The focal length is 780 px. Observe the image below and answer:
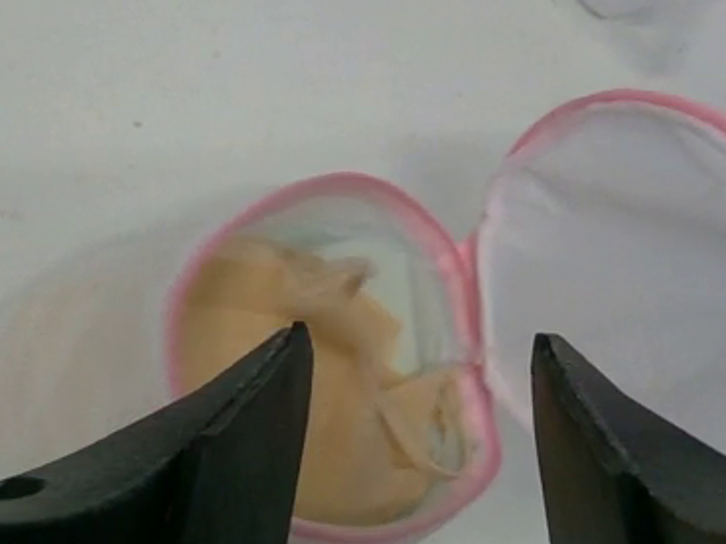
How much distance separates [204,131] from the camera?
0.421 metres

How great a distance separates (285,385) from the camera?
0.423 feet

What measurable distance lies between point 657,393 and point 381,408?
0.105m

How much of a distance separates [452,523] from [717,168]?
0.864 ft

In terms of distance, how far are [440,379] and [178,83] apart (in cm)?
21.6

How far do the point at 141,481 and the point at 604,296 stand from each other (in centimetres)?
23.9

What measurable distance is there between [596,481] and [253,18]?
1.364ft

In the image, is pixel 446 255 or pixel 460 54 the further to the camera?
pixel 460 54

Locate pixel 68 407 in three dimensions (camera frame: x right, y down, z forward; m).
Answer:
(-0.129, 0.059, 0.357)

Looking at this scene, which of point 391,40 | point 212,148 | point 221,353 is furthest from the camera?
point 391,40

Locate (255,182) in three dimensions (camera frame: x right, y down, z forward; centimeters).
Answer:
(-5.7, -4.9, 42.7)

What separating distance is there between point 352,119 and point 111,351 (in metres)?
0.193

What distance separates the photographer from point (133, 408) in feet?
1.210

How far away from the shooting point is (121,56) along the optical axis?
0.411 meters

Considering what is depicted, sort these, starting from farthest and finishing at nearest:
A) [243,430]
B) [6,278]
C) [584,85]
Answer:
1. [584,85]
2. [6,278]
3. [243,430]

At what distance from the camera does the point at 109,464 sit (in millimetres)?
87

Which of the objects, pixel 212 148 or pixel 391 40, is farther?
pixel 391 40

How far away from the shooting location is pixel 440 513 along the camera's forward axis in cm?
29.3

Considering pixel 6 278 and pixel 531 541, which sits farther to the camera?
pixel 531 541

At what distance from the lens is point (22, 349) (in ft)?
1.164

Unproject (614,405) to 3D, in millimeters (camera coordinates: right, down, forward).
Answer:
(34, 18, 102)

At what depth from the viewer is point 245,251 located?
28.6 centimetres

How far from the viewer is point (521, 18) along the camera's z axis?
1.840 ft
